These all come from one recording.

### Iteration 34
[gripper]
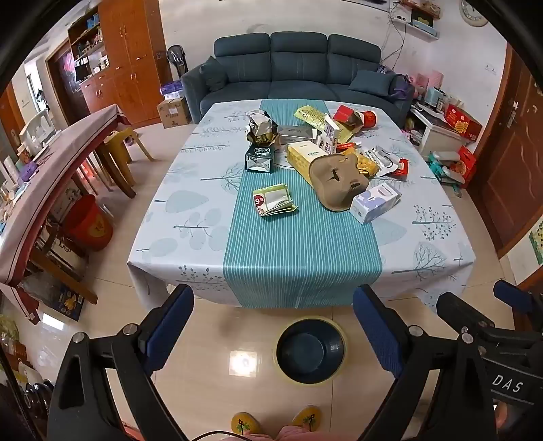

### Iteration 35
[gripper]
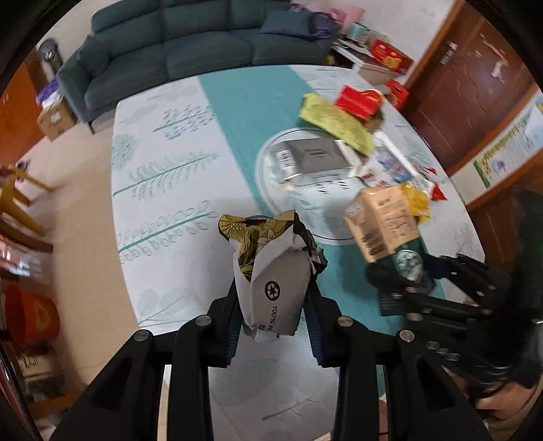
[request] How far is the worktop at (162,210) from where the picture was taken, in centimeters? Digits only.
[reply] 23.1
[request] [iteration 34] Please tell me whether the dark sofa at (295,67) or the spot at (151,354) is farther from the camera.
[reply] dark sofa at (295,67)
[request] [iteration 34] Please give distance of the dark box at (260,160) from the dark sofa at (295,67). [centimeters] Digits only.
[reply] 197.1
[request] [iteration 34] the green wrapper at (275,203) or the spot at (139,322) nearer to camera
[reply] green wrapper at (275,203)
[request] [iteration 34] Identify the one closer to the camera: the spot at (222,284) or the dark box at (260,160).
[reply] spot at (222,284)
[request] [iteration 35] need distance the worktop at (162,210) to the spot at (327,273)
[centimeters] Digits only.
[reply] 21.2
